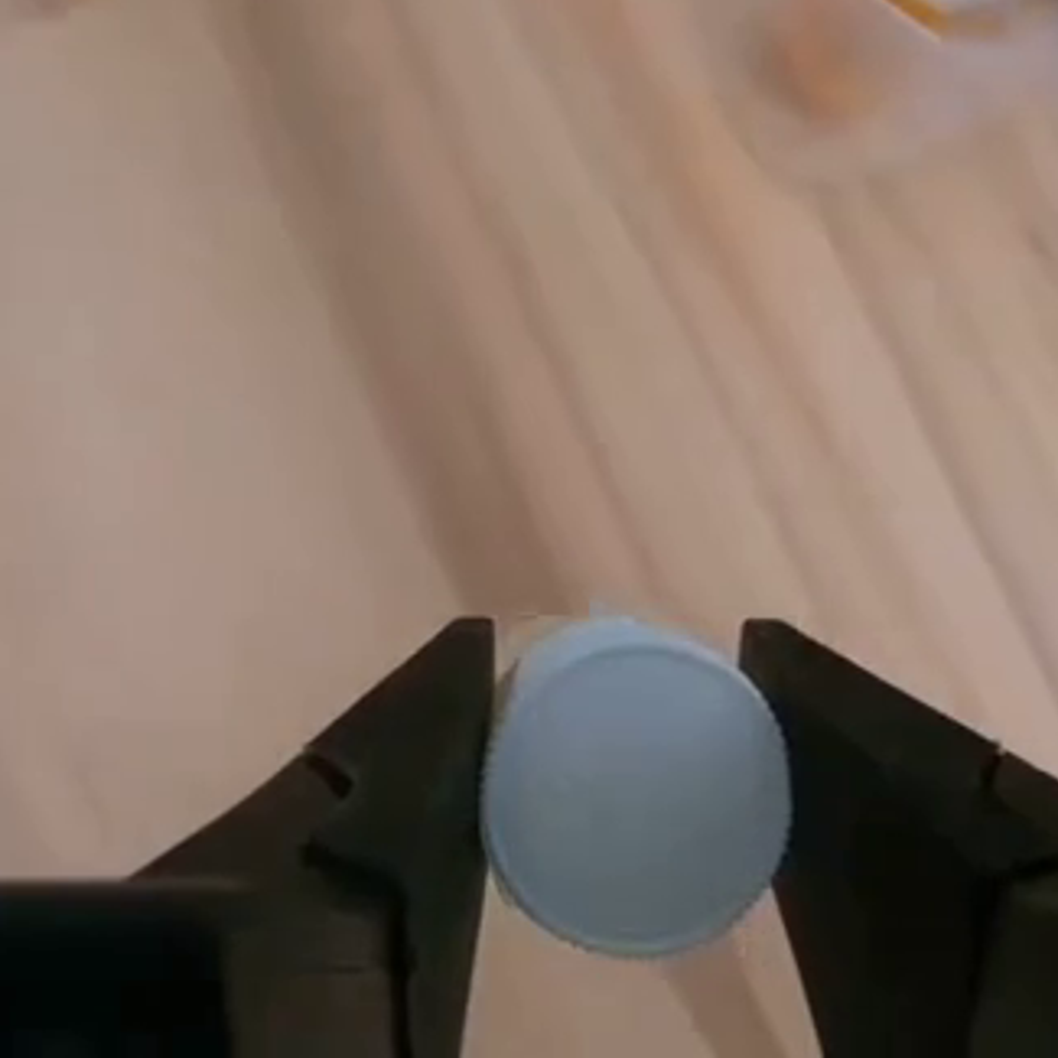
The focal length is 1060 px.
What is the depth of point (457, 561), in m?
0.271
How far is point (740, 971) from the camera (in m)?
0.265
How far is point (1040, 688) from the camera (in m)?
0.297
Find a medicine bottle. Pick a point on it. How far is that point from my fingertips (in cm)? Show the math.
Where the fingertips would meet: at (638, 659), depth ≈ 10.9 cm
Medicine bottle: at (633, 782), depth ≈ 8.5 cm
Ahead = object depth - fingertip depth = 8.5 - 10.9 = -2.4 cm
Right of the fingertips ≈ -0.3 cm
Down from the fingertips ≈ 0.6 cm
Straight-line distance = √(ahead² + right² + down²) = √((-2.4)² + (-0.3)² + 0.6²) = 2.5 cm
